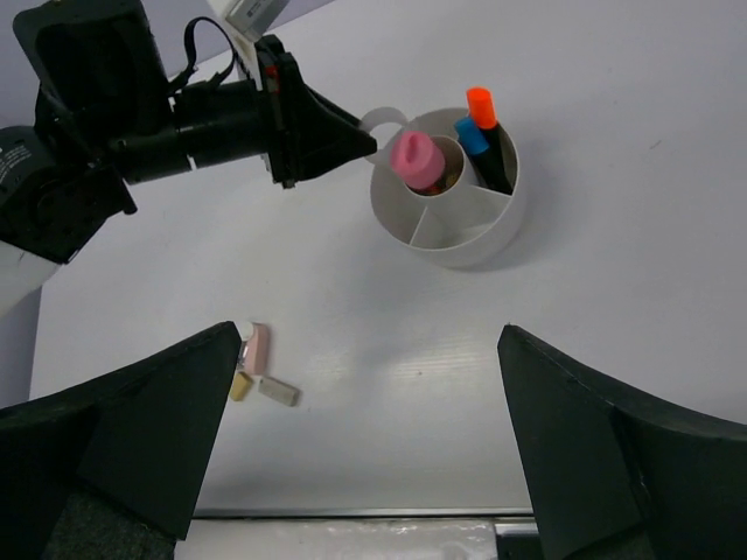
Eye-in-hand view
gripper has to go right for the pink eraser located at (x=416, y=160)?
Yes.
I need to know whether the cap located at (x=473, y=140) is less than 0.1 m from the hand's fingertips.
No.
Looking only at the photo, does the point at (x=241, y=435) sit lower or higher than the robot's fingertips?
Lower.
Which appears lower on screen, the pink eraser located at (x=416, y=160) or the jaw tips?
The jaw tips.
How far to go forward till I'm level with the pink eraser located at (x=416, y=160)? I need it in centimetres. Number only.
24.2
